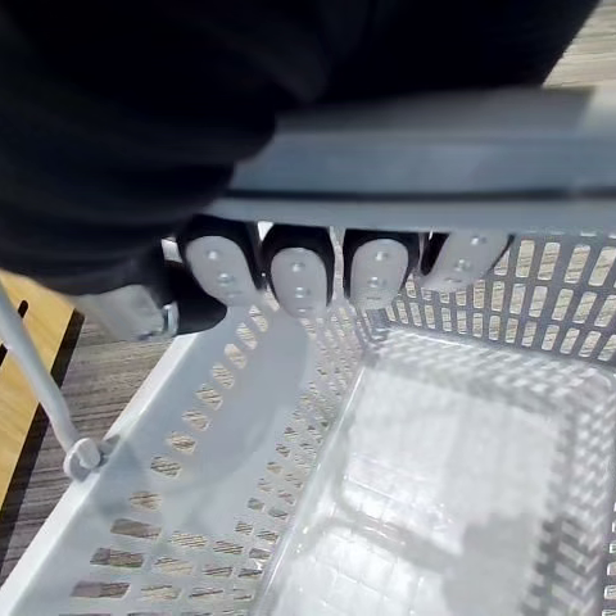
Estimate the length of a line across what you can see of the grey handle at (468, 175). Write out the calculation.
Real span: about 1.9 cm
Edges: (467, 227), (472, 92)
Apparent span = sqrt((472 - 467)^2 + (227 - 92)^2) = 135 px
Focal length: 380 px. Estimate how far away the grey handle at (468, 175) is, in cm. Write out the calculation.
Depth = focal length * real span / apparent span = 380 * 1.9 / 135 = 5.3 cm
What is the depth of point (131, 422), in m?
0.16
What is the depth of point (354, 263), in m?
0.08
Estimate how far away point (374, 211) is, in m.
0.06
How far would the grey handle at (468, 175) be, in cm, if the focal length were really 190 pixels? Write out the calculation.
Depth = focal length * real span / apparent span = 190 * 1.9 / 135 = 2.7 cm
